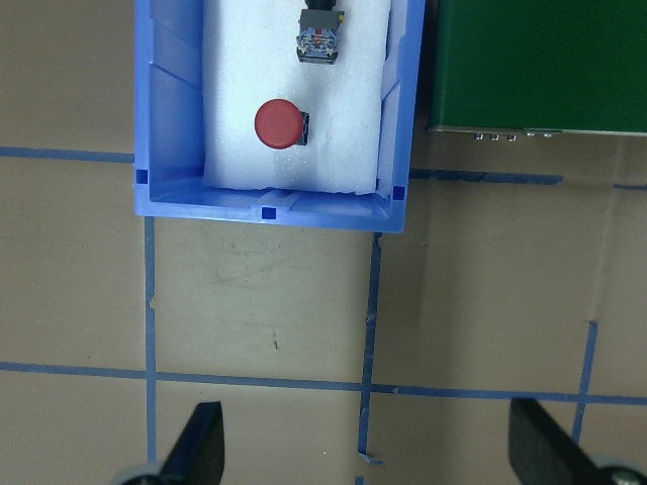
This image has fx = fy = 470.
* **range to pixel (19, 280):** 19.9 inches.
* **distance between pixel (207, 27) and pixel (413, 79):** 8.4 inches.
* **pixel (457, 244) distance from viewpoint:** 19.3 inches.
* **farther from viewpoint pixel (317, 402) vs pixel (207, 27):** Pixel (317, 402).
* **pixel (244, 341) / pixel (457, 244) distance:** 9.9 inches.
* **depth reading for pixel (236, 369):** 20.5 inches.
